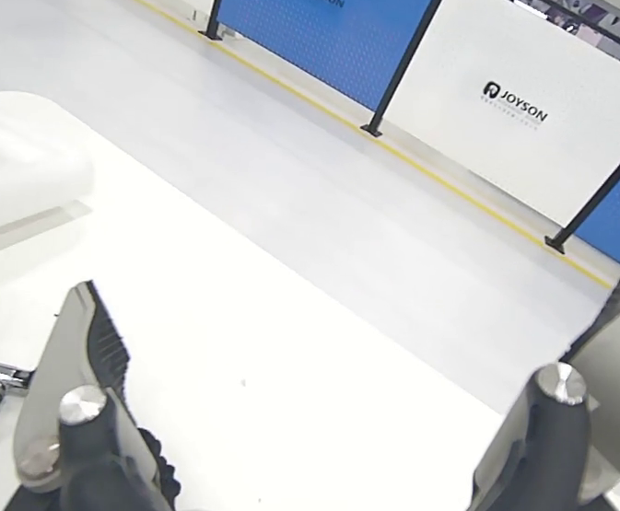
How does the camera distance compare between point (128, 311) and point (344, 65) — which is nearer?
point (128, 311)

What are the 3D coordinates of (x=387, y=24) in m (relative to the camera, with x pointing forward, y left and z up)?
(2.808, -0.468, 1.471)

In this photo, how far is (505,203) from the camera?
297.6 cm

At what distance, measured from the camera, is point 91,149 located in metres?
0.603

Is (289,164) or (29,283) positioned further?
(289,164)

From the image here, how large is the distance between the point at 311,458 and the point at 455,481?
0.152 meters

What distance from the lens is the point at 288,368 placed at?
1.470 ft

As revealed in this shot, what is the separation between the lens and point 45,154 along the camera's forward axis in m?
0.500

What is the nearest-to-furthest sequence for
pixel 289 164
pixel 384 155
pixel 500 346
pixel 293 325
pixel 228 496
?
pixel 228 496
pixel 293 325
pixel 500 346
pixel 289 164
pixel 384 155

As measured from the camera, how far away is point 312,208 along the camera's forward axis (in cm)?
203.3

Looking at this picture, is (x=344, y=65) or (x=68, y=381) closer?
(x=68, y=381)

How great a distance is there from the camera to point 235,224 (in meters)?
1.721

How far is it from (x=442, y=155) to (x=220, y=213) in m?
1.855

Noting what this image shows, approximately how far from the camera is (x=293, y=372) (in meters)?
0.446

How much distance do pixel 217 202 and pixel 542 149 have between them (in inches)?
80.68

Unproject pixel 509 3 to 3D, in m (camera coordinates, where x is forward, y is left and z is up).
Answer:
(2.443, -1.121, 1.439)

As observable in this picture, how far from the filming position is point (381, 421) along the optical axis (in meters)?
0.441

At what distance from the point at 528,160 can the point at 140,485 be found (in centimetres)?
306.5

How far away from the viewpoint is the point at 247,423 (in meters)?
0.385

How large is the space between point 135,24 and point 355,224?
2246mm

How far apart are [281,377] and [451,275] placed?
1713mm

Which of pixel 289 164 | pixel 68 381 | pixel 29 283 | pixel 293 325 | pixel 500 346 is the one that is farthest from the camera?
pixel 289 164

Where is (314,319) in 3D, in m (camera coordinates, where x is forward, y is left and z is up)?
(0.516, 0.001, -0.076)
